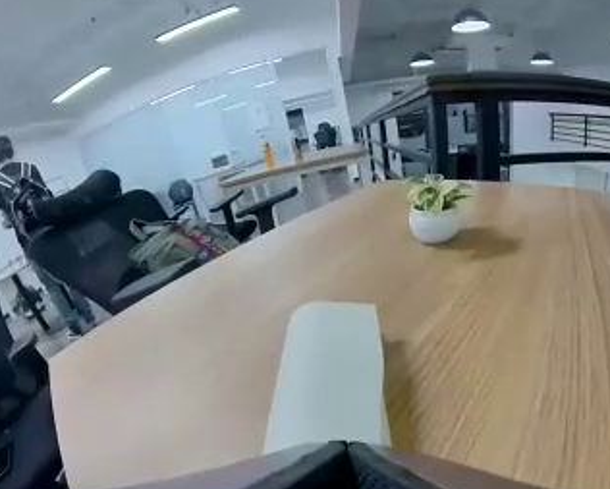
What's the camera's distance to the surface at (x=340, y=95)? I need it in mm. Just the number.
4763

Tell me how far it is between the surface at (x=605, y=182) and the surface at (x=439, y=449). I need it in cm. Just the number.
929.1

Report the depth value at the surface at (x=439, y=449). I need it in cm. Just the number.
11.5

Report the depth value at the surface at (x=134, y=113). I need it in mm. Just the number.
4862

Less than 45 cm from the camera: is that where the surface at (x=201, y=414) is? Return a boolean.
true

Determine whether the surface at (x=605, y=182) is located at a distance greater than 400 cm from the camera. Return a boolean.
true

